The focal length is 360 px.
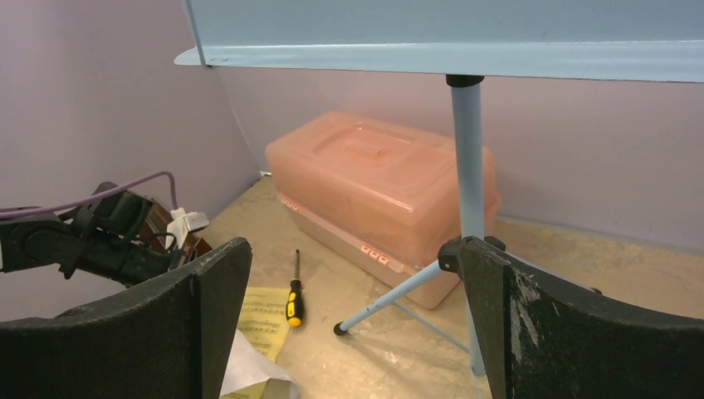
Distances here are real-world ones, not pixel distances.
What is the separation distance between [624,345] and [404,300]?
57.0cm

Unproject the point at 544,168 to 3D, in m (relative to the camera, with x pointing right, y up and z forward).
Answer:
(0.326, 0.065, 0.631)

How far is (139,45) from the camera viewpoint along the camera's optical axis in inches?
30.64

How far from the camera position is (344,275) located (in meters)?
0.687

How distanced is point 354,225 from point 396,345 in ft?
0.636

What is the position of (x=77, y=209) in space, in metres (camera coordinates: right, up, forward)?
(-0.362, -0.006, 0.459)

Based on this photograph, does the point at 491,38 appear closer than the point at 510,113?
Yes

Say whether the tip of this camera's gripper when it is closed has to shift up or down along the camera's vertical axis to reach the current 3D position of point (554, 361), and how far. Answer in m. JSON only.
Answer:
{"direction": "down", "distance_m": 0.019}

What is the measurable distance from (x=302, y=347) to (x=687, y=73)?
576mm

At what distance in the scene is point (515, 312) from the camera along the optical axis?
3.86 inches

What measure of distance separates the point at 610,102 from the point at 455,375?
0.450 meters

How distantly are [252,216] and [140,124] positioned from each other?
0.326 metres

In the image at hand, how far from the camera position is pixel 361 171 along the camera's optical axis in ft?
1.862

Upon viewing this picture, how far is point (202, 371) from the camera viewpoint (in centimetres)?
10.3

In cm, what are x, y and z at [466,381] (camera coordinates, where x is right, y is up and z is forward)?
(14.5, -23.7, 48.5)

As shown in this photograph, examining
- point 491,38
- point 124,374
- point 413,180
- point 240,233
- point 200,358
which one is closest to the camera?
point 124,374

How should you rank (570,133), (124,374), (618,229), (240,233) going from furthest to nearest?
(240,233) > (618,229) > (570,133) > (124,374)

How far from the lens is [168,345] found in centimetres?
8.5

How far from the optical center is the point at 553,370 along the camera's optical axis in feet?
0.260

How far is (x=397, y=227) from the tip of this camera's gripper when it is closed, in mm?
347

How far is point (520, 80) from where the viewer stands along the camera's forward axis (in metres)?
0.567

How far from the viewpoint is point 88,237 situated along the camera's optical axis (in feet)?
1.497

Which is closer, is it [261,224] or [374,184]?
[374,184]

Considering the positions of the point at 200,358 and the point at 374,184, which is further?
the point at 374,184

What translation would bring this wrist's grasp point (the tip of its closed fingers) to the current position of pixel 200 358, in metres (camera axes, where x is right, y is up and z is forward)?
(-0.043, -0.028, -0.048)

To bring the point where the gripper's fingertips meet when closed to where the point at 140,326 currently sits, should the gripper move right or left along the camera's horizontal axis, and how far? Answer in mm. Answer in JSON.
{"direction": "left", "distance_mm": 44}

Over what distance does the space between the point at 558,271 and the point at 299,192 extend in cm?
46.5
